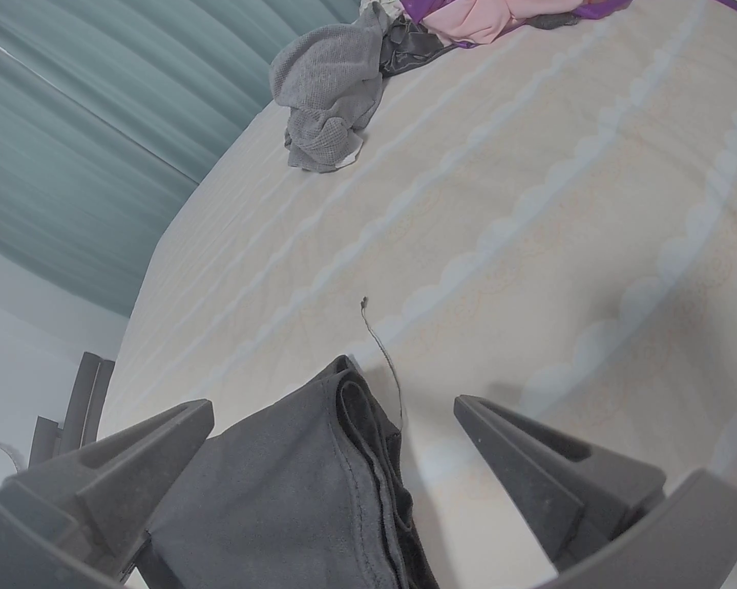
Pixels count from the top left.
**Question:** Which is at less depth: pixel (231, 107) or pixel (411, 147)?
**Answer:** Closer: pixel (411, 147)

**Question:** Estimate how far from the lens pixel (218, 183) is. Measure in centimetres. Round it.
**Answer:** 70 cm, roughly.

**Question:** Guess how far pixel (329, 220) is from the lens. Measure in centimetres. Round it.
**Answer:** Close to 24 cm.

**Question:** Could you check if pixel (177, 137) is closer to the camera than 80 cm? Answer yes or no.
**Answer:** No.

